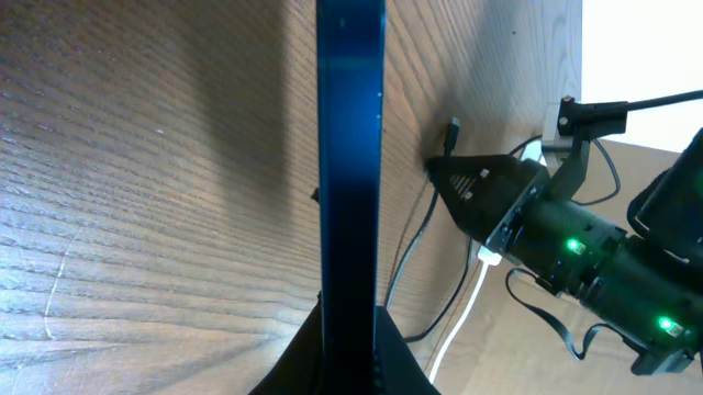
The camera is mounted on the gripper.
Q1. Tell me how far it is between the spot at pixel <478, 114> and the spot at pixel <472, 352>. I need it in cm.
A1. Somewhere around 66.4 cm.

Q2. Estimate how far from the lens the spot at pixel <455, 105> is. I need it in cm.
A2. That's 32.9 cm.

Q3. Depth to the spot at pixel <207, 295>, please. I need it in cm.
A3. 18.8 cm, roughly.

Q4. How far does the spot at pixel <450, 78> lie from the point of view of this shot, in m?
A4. Looks like 0.305 m.

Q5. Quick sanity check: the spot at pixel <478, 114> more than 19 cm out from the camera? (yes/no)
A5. yes

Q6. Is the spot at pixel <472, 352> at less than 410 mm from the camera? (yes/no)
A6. no

